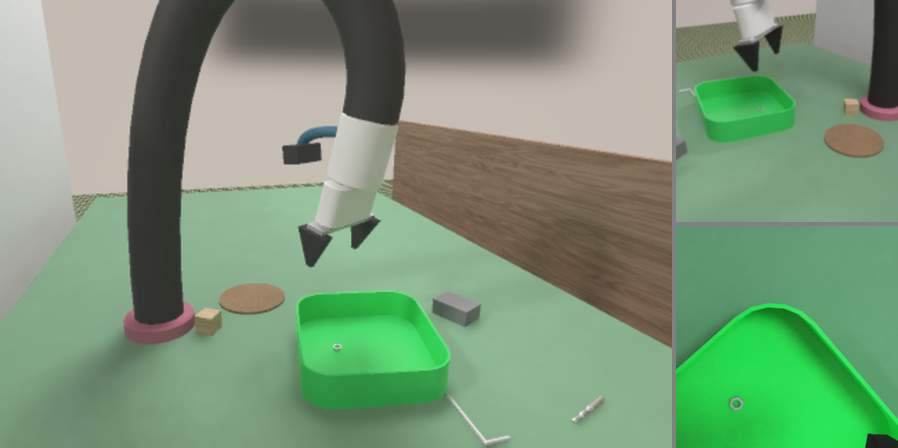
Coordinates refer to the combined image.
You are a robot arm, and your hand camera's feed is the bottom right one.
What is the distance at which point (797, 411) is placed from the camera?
0.750 ft

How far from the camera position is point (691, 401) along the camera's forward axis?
22.4 cm

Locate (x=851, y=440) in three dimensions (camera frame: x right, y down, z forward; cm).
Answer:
(5.2, 8.3, 23.3)

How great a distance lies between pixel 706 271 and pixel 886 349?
0.153m

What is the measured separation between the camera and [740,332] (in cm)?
22.0

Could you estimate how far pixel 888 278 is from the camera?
22.3cm

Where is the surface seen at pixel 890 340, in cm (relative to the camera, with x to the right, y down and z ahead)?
(8.1, 0.2, 22.8)

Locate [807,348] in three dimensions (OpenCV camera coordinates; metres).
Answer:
(0.016, 0.009, 0.223)

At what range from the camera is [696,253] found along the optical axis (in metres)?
0.215

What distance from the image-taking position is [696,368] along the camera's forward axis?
222mm

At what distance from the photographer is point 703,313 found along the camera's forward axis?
0.722 ft

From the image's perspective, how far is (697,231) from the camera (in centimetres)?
21.3

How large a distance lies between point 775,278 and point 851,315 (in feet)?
0.213

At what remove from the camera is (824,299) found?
0.222 metres

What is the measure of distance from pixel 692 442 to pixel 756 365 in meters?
0.083
